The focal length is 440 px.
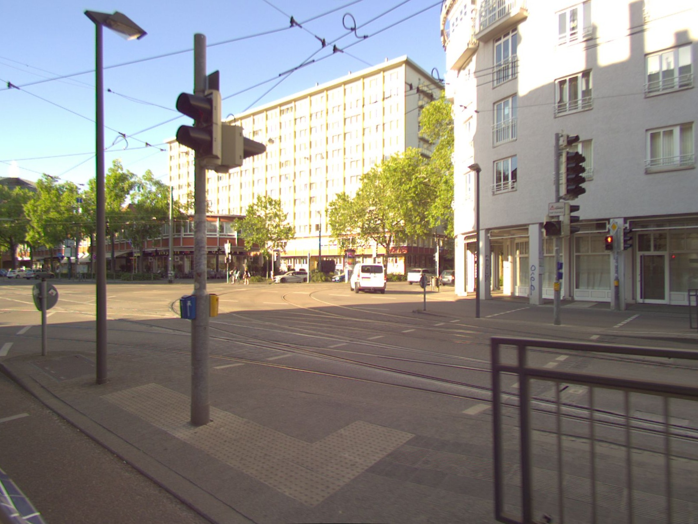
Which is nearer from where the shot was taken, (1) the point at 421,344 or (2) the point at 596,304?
(1) the point at 421,344

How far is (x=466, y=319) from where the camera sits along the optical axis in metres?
18.0

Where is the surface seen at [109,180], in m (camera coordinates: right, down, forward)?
(-32.41, -10.65, 58.17)

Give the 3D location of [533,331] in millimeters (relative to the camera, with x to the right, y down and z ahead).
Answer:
(5831, 2124, 13881)

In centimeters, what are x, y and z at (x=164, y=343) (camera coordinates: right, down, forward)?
(-437, 188, 1022)

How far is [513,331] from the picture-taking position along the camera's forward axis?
13.9 meters

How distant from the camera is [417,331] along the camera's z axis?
42.7ft

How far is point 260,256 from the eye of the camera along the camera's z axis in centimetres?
5184

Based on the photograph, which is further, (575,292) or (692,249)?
(575,292)

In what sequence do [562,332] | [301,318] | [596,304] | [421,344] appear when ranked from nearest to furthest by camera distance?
[421,344] < [562,332] < [301,318] < [596,304]

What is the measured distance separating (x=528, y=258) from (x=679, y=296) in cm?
677

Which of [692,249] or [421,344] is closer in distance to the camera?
[421,344]

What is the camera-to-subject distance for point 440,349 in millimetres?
9530

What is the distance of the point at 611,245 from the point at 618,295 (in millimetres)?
1880

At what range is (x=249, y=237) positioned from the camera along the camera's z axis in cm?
5065

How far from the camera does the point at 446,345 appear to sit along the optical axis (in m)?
10.2

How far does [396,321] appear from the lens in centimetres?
1673

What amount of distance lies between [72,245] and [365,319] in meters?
67.2

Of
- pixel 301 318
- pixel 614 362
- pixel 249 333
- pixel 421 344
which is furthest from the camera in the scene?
pixel 301 318

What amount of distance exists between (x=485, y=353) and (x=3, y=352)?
996 cm

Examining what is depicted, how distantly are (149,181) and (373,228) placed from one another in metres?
29.5

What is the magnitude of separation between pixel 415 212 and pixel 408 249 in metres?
21.8

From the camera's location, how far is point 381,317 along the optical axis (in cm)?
1845
